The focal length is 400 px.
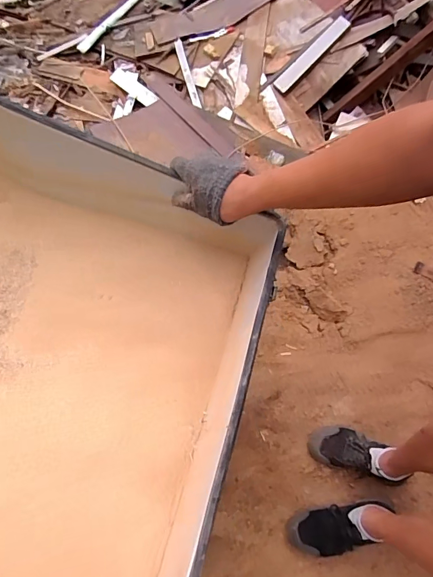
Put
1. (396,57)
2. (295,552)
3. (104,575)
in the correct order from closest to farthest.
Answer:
1. (104,575)
2. (295,552)
3. (396,57)

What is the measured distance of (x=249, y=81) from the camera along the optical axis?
153.3 cm

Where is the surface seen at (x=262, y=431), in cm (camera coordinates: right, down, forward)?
(12.5, 38.5, 104.8)

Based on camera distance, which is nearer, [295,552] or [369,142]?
[369,142]

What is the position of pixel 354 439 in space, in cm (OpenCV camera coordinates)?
(36.2, 39.9, 102.4)

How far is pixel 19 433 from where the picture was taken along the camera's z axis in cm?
57.0

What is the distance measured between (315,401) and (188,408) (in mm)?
594

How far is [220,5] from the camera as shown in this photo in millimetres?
1661

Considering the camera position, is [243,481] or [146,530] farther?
[243,481]

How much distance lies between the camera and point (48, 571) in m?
0.49

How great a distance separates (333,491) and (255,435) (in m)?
0.24

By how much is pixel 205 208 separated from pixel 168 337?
222 millimetres

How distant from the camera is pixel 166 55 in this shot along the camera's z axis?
5.252 feet

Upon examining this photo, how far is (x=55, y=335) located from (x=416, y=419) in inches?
38.02

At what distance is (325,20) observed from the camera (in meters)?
1.51

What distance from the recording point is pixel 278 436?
1.05 m

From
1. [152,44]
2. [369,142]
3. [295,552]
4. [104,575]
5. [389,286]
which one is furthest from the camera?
[152,44]

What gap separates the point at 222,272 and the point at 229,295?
0.04m

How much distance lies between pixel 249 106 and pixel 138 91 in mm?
425

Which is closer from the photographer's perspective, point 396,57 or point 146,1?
point 396,57

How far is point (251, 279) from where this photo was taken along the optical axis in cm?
68.4

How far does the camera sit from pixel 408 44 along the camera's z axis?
54.38 inches

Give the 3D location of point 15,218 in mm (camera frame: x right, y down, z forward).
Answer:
(-323, -111, 658)
